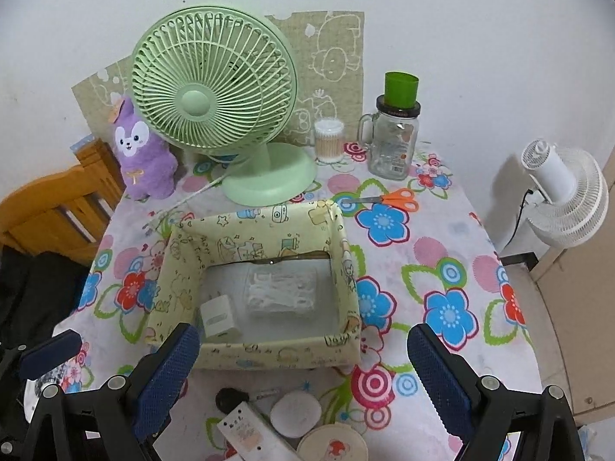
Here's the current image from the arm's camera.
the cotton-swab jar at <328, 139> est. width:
52 mm
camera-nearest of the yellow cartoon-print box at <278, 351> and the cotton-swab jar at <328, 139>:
the yellow cartoon-print box
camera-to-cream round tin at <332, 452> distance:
215 mm
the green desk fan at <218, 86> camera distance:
229 mm
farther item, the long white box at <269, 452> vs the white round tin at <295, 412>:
the white round tin
